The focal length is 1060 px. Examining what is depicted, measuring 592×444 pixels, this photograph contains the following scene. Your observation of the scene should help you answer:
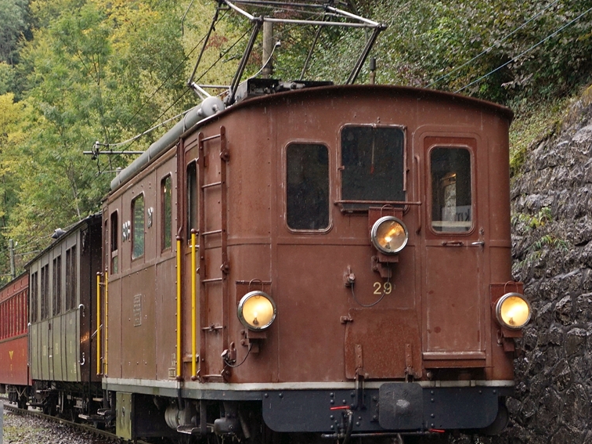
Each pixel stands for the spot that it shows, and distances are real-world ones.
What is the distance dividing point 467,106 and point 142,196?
3999 millimetres

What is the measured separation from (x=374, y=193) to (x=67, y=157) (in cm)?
2869

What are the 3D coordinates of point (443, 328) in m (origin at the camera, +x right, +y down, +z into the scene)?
(1.28, 0.92, 9.22)

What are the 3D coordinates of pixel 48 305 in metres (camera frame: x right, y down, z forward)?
(-4.75, 1.59, 20.37)

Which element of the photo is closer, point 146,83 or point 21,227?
point 146,83

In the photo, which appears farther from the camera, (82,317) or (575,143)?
(82,317)

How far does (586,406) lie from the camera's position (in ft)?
31.8

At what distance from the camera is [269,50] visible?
17.5 meters

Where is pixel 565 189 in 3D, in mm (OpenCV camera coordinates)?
(2700, -329, 10663)

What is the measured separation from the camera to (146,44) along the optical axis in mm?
35633

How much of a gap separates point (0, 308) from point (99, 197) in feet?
25.1

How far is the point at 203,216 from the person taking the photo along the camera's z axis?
9492 mm

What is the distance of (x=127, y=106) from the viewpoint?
35.6 metres

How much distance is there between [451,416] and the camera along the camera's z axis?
29.8 ft

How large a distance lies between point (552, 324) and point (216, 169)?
3.75 metres

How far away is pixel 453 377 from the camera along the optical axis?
30.2ft

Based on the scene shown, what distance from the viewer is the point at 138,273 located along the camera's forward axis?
11907 mm

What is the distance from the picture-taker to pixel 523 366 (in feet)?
36.1

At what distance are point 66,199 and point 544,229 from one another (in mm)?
30076

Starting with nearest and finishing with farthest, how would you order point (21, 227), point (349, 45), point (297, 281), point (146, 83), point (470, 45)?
point (297, 281) → point (470, 45) → point (349, 45) → point (146, 83) → point (21, 227)

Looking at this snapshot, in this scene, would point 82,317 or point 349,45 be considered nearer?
point 82,317

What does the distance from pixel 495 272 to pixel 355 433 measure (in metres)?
1.92

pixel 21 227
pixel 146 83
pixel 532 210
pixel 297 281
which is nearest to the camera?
pixel 297 281
